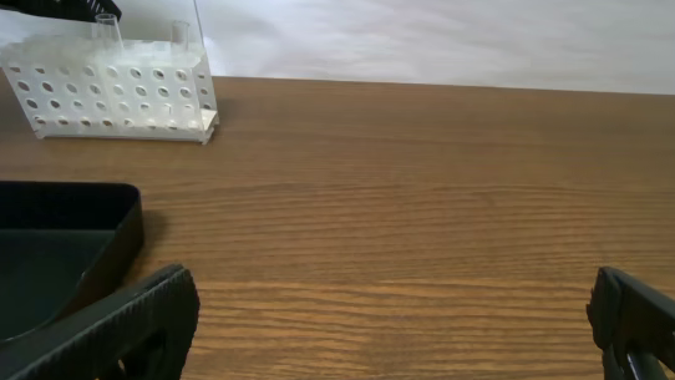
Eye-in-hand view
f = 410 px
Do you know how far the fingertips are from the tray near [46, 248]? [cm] 33.5 cm.
